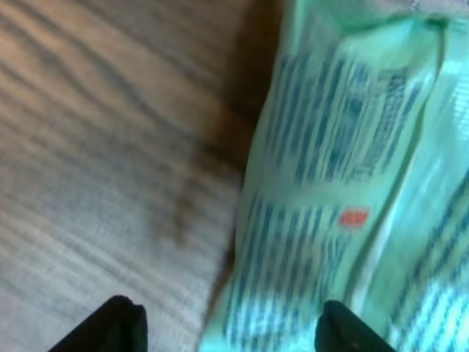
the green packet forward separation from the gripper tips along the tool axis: 19 mm.
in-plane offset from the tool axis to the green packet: 53 mm to the right, then 25 mm up.
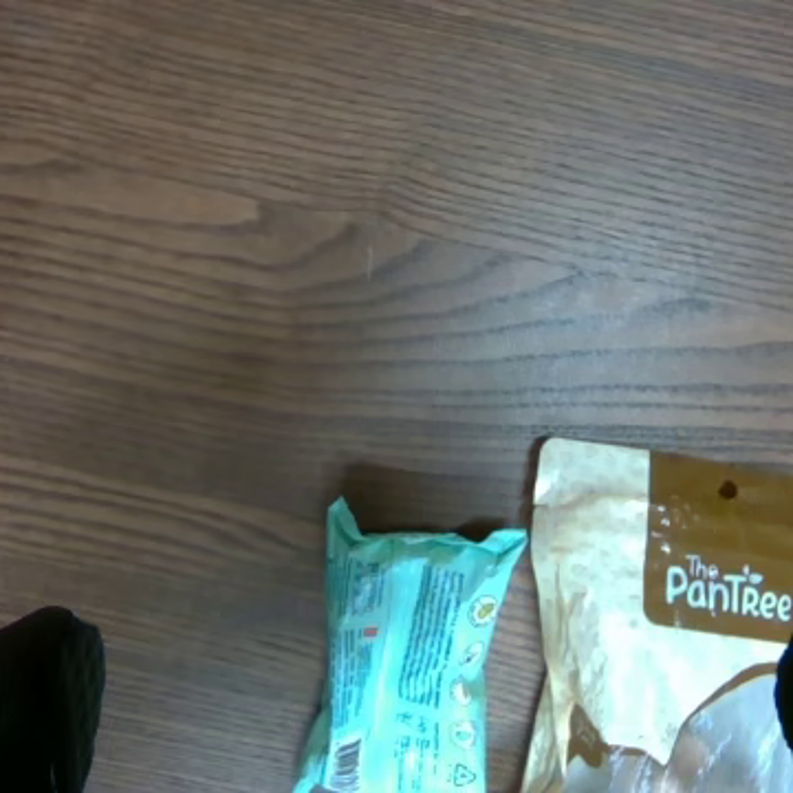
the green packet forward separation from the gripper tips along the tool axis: 139 mm.
